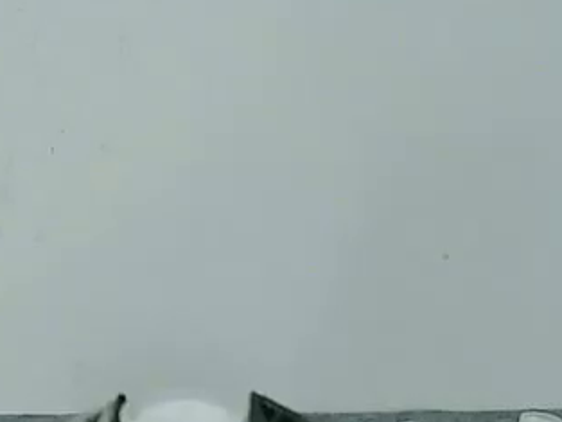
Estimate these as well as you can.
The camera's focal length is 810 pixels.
How far is the surface at 374,40 from me, looking through this camera in cm?
Answer:
47.6 centimetres.
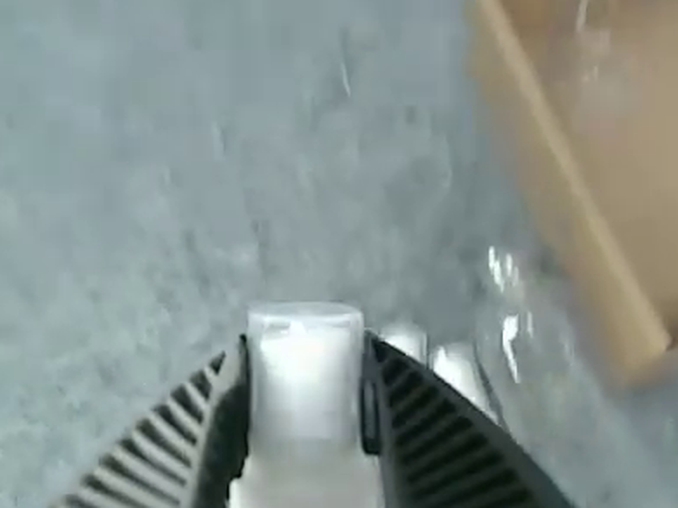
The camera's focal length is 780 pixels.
How far is the surface at 221,215 from me, looking through this camera in cm?
Answer:
37.8 centimetres.
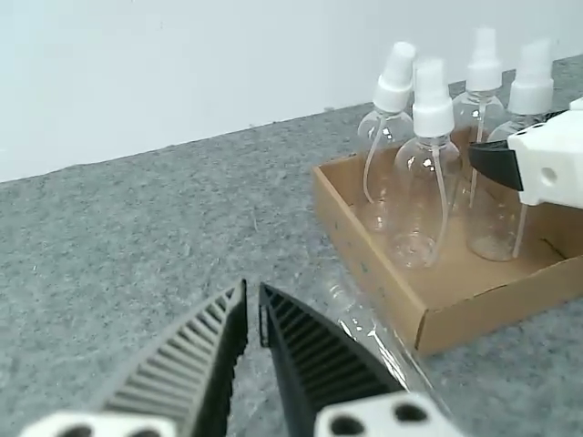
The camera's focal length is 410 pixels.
How far is the surface at 255,117 from me, looking through this camera in cm?
Answer:
58.9 centimetres.
